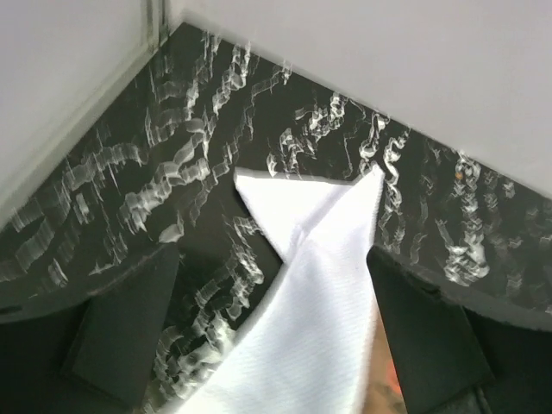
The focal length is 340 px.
The white towel seen at [299, 357] is how far from the camera? Reply in plain English. Its depth is about 30.4 cm.
Right or left: which way to slide the gripper toward the white towel seen at [299, 357]? Reply in plain English. The white towel seen at [299, 357]? right.
